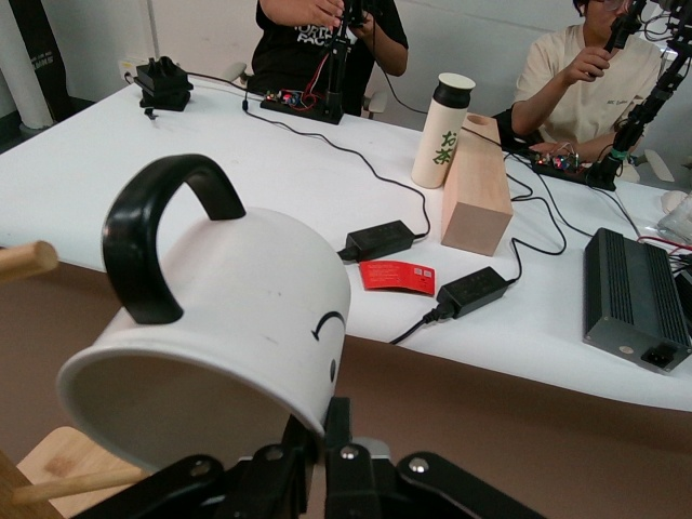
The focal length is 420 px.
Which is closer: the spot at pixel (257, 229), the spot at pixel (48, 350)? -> spot at pixel (257, 229)
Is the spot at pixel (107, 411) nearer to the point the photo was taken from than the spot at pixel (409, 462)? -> No
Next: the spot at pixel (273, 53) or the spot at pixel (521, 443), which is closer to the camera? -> spot at pixel (521, 443)
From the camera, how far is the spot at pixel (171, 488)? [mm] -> 102
